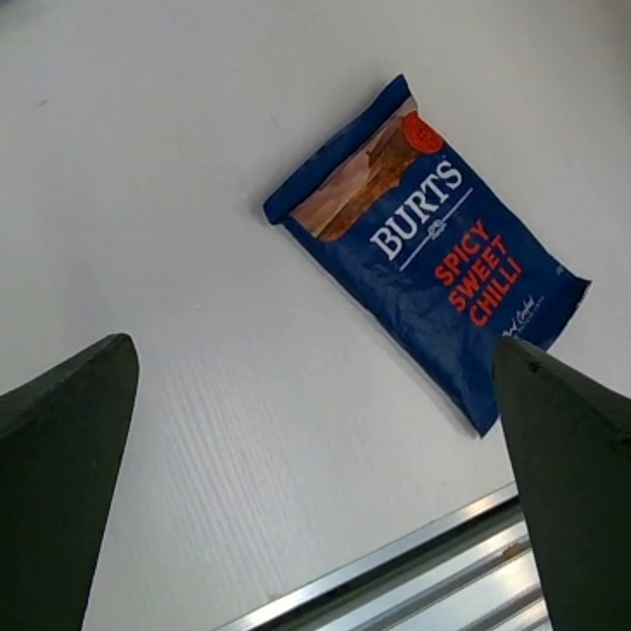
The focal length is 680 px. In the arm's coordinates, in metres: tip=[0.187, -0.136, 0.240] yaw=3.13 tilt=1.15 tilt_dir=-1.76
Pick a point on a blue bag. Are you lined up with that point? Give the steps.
Blue bag: at (388, 208)
Going straight down, the gripper lands at: (166, 402)
Gap right in the picture ≈ 0.121 m
Gap up in the picture ≈ 0.117 m
Picture right, in the arm's axes = (cos(yaw), sin(yaw)) = (cos(3.13), sin(3.13)) = (-1.000, 0.012)
Picture up, in the arm's axes = (-sin(yaw), cos(yaw)) = (-0.012, -1.000)
Move = gap right × picture right + gap up × picture up = 0.121 × (-1.000, 0.012) + 0.117 × (-0.012, -1.000) = (-0.122, -0.116) m
Goal = tip + move = (0.187, -0.136) + (-0.122, -0.116) = (0.065, -0.252) m
Length of the move = √((-0.122)² + (-0.116)²) = 0.168 m
Lined up (within 0.02 m)? 0.168 ≥ 0.02, so no
